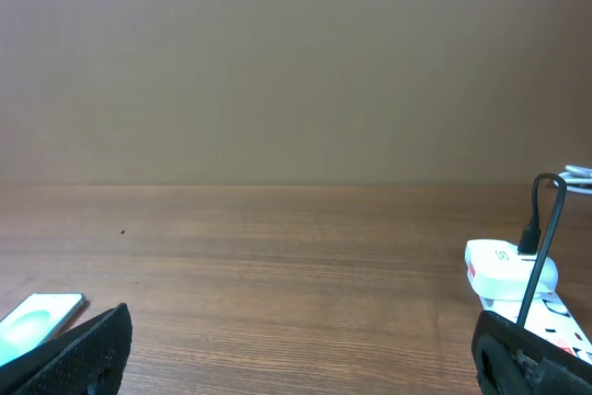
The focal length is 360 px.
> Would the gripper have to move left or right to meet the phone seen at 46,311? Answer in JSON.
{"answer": "left"}
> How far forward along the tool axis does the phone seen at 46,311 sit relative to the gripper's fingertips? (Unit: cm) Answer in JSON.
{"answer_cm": 21.5}
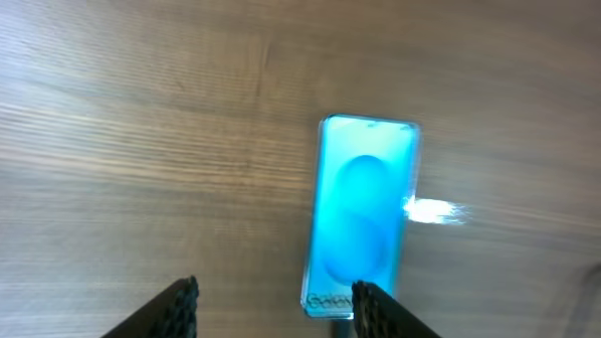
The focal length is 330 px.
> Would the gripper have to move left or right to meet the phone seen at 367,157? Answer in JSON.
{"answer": "right"}
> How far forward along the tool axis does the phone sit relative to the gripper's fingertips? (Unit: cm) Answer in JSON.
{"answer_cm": 13.9}
